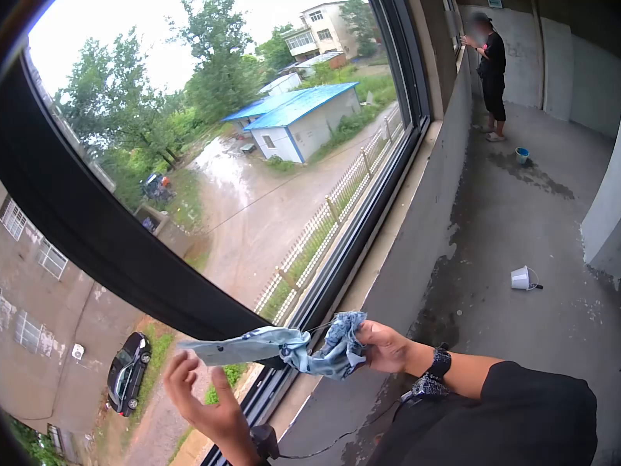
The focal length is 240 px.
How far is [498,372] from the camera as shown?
25.0 cm

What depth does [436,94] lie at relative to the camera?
871mm

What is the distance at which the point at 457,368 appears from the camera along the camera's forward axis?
11.48 inches

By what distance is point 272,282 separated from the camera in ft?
18.769

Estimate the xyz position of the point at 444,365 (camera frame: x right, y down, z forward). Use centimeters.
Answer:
(21.7, 21.5, 29.8)

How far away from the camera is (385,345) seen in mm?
313

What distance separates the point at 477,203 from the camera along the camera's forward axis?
167.0cm

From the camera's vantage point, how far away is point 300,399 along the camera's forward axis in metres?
0.468

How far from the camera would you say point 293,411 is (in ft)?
1.487

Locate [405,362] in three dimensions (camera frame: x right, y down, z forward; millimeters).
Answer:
(151, 208, 319)

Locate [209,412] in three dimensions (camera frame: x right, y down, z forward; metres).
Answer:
(-0.113, 0.189, 0.186)

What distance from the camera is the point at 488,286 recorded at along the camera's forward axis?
1292 mm
